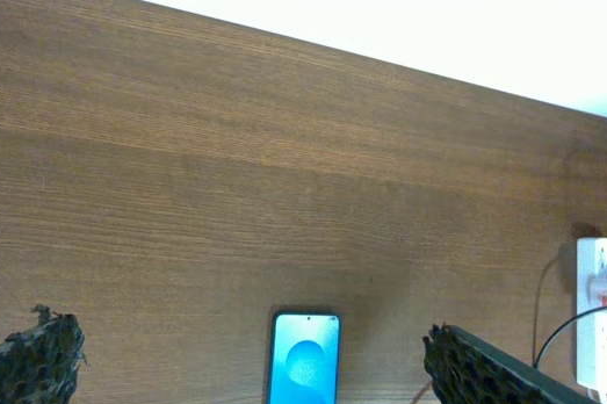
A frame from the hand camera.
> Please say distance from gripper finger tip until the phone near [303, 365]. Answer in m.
Around 0.326 m to the phone near [303, 365].
